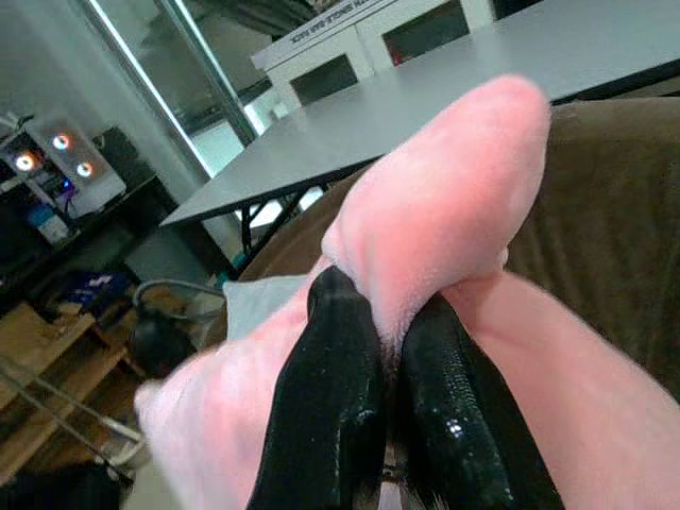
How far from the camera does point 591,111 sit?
48.0cm

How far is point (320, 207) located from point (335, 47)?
78.6 cm

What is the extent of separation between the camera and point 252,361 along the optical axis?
0.388ft

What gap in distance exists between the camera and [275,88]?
1.406 metres

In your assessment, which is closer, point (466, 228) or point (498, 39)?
point (466, 228)

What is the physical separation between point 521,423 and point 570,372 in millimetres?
50

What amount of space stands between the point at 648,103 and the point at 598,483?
495 millimetres

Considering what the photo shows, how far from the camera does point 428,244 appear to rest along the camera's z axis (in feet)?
0.248

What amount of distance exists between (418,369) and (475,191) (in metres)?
0.034

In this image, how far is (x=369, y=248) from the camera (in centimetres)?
7.8

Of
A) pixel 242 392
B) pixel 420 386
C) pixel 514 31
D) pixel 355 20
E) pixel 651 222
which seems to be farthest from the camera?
pixel 355 20

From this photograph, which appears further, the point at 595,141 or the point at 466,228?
the point at 595,141

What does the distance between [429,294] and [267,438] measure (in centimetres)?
3.6

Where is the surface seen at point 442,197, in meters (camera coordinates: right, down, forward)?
(0.018, -0.010, 0.077)

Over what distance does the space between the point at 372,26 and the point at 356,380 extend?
4.208 feet

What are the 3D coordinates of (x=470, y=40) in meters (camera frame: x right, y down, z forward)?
(0.311, -0.507, 1.030)

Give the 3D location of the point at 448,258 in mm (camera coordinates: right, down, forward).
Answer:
(19, 1, 77)

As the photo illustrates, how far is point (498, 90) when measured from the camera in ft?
0.302

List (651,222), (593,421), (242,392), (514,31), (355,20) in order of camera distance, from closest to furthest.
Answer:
(593,421) < (242,392) < (651,222) < (514,31) < (355,20)

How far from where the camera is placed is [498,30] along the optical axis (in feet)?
3.200

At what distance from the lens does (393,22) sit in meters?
1.147

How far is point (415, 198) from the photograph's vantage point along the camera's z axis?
0.255ft
